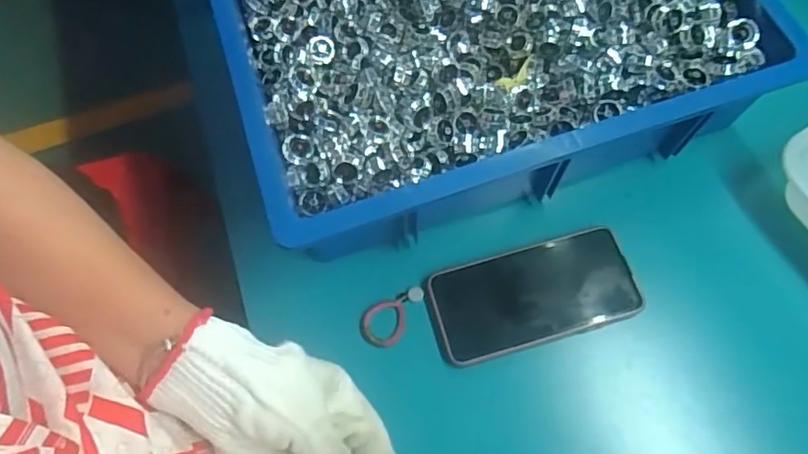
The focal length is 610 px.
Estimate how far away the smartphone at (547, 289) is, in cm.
50.5
